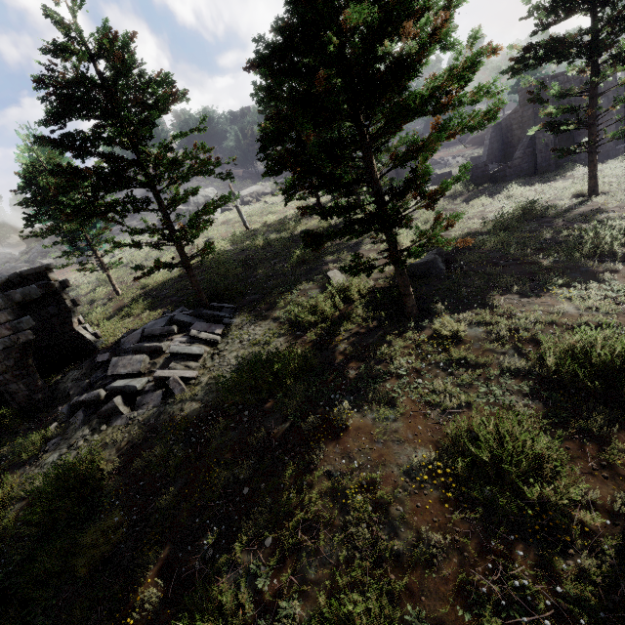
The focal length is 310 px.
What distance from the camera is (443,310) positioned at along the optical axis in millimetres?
8867

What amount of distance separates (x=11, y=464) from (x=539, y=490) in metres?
13.6

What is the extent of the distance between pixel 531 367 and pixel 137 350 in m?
11.6

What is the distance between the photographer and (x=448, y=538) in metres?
4.15

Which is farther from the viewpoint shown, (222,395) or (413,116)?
(222,395)

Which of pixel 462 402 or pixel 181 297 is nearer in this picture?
pixel 462 402

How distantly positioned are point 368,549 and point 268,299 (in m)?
10.2

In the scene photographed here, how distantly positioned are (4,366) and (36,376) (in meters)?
0.96

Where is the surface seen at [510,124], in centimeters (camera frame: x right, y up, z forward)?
(1886, 1792, 2980)

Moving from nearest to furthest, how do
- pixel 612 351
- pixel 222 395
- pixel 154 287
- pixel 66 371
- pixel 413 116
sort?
pixel 612 351
pixel 413 116
pixel 222 395
pixel 66 371
pixel 154 287

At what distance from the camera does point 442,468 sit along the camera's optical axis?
5117 mm

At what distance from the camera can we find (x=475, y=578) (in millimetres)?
3771

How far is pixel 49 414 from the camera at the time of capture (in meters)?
11.1

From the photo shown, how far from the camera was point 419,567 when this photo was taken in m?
4.06

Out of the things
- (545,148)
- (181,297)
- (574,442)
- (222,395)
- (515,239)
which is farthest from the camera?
(545,148)

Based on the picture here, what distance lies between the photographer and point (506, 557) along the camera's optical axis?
389cm

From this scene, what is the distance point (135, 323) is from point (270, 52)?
13275mm

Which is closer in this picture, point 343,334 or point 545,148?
point 343,334

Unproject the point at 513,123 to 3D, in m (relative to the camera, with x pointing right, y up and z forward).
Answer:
(18.90, 17.80, 29.44)

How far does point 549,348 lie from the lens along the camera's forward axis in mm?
6465

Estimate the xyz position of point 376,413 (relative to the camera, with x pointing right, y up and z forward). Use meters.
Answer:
(1.31, -2.06, 6.38)

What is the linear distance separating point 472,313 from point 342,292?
4384 mm

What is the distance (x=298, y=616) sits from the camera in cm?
410
